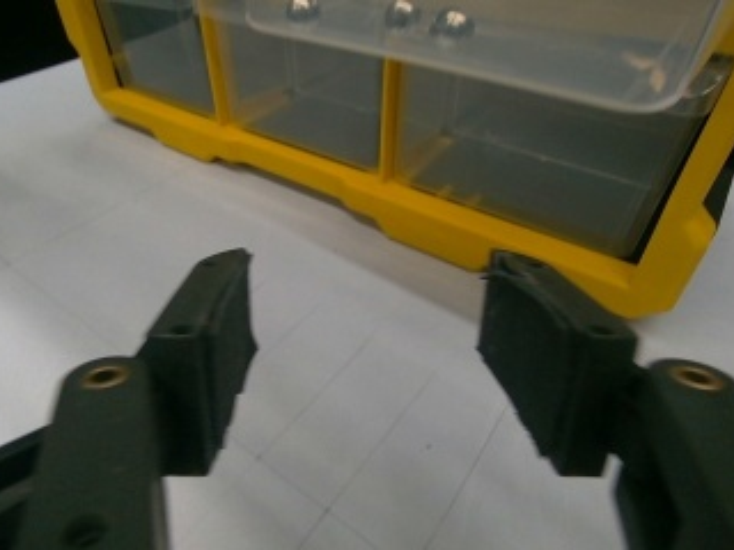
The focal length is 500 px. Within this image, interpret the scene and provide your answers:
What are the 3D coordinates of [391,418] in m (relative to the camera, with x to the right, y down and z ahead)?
(0.008, 0.052, 0.182)

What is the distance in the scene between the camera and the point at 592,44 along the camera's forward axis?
16.4 centimetres

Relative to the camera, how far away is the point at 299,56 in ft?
0.808

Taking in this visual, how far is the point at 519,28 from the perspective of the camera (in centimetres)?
17.3

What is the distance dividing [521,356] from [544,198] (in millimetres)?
138

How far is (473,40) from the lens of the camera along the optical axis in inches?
7.18

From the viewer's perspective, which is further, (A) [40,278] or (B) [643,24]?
(A) [40,278]

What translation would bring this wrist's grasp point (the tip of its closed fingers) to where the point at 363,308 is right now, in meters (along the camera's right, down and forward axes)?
(-0.002, 0.008, 0.111)

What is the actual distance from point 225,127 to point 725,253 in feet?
0.914

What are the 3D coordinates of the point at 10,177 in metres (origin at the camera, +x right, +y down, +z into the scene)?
(-0.234, -0.064, 0.308)

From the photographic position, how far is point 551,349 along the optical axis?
0.084 metres

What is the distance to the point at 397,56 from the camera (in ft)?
0.662

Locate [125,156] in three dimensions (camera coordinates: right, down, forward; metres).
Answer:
(-0.166, -0.081, 0.329)

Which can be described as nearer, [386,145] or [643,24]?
[643,24]

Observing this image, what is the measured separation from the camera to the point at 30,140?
348 millimetres

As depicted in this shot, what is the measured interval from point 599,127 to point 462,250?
77mm

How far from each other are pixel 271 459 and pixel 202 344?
0.357 ft

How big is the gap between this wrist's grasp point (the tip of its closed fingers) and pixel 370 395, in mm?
86

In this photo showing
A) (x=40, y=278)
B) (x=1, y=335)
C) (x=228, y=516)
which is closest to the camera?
(x=228, y=516)

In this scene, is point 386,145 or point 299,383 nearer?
point 299,383

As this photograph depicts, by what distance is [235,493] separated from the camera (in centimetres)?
15.8

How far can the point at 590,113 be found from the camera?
0.186 metres

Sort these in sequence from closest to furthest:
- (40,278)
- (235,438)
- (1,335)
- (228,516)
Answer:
(228,516) < (235,438) < (1,335) < (40,278)

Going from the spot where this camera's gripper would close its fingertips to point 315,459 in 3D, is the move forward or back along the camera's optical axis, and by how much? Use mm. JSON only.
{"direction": "forward", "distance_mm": 55}

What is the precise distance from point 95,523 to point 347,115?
231 millimetres

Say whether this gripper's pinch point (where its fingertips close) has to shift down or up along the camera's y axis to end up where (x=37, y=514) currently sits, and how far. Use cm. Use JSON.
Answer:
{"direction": "down", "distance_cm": 1.7}
